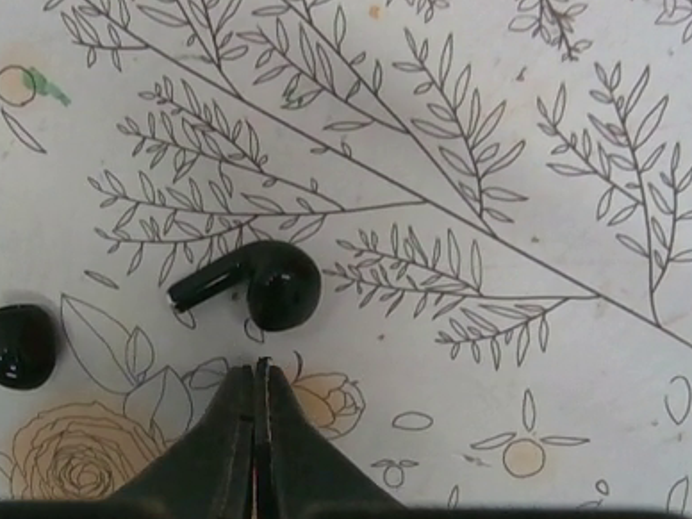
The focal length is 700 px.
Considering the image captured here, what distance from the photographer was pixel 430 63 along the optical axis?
136 millimetres

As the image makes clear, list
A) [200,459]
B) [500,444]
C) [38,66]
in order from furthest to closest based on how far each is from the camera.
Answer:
1. [500,444]
2. [38,66]
3. [200,459]

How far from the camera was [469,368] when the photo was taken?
0.15 metres

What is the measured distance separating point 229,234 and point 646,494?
10.7 cm

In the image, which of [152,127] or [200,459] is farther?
[152,127]

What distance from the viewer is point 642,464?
6.17 inches

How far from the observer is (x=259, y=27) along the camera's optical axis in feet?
0.44

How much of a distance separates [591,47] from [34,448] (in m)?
0.14

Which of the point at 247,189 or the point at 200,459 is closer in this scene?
the point at 200,459

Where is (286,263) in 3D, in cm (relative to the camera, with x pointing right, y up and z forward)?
(-1.2, -0.1, 13.9)

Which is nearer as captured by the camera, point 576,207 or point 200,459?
point 200,459

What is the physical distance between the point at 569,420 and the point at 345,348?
5.0 cm

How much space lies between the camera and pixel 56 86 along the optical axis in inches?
5.32

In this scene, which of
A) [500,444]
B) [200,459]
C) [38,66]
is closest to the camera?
[200,459]

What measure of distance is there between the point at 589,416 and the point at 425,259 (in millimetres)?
50

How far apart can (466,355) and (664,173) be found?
0.05 meters

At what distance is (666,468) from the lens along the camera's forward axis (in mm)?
157

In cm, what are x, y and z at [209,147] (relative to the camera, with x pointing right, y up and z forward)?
(-2.7, 2.2, 13.9)

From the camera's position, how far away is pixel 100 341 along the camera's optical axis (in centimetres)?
14.8

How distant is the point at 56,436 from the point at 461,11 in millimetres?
124

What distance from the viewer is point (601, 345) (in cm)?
15.0

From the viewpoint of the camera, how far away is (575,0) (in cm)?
13.5

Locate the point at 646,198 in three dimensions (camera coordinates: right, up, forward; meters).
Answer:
(0.058, 0.012, 0.143)
